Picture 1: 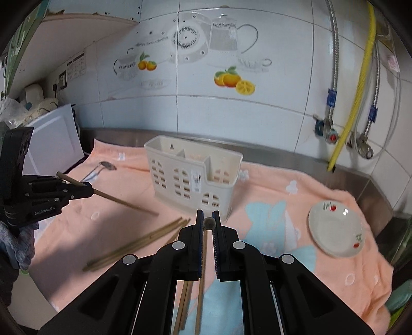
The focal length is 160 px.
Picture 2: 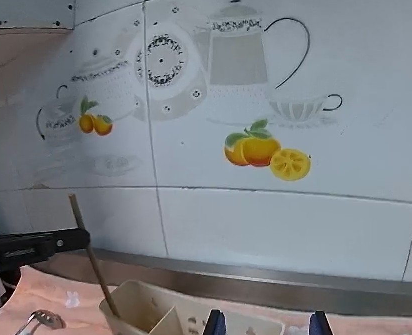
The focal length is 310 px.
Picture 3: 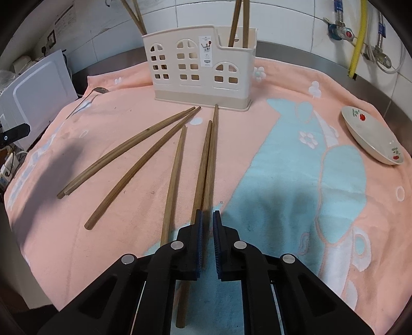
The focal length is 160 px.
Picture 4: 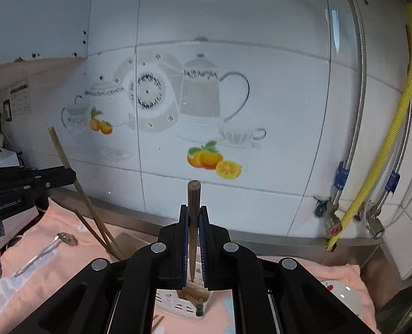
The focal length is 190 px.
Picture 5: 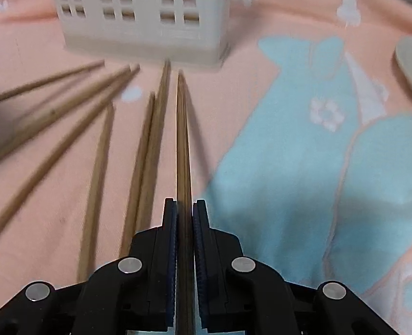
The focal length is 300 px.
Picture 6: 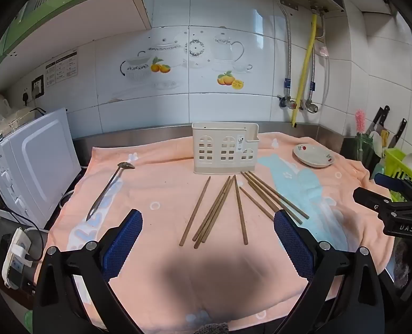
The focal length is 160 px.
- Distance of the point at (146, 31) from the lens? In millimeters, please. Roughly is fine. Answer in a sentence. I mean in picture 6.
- The distance from the camera to the point at (146, 31) is 365 mm.
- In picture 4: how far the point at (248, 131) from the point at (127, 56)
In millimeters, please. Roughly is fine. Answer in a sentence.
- The direct distance between the point at (248, 131) and the point at (127, 56) works out to 253 mm.
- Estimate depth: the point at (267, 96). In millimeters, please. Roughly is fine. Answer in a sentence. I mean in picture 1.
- The depth of the point at (267, 96) is 319 mm.
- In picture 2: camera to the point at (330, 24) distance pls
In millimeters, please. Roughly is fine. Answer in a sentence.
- In camera coordinates, the point at (330, 24) has a depth of 283 mm.
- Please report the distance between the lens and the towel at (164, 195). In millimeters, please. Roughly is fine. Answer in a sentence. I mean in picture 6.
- The towel at (164, 195) lies at roughly 400 mm from the camera.
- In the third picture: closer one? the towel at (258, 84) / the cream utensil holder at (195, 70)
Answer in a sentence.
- From the camera's viewpoint, the closer of the towel at (258, 84) and the cream utensil holder at (195, 70) is the cream utensil holder.
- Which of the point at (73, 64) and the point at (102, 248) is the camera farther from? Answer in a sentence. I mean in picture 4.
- Of the point at (73, 64) and the point at (102, 248), the camera is farther from the point at (102, 248).
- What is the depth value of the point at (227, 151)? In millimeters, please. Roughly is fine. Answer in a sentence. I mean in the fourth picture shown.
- The camera sees the point at (227, 151) at a depth of 324 mm.
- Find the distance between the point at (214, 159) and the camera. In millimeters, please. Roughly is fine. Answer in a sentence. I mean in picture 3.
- The depth of the point at (214, 159) is 177 mm.
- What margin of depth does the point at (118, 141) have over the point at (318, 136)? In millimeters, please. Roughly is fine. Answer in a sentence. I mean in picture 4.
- Depth-wise, the point at (118, 141) exceeds the point at (318, 136) by 76 mm.
